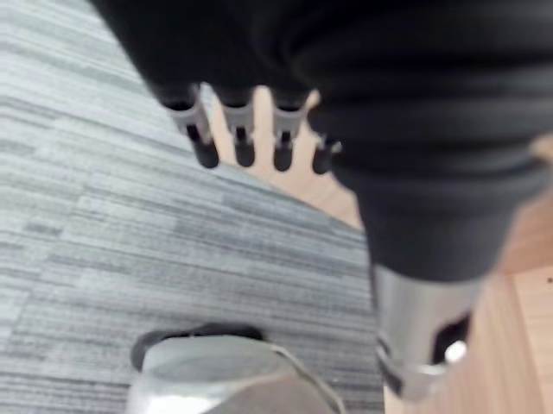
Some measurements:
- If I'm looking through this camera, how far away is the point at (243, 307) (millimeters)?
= 449
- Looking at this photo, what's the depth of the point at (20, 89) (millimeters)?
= 458
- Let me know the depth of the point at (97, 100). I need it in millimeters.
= 502
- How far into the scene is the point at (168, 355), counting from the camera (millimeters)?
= 215
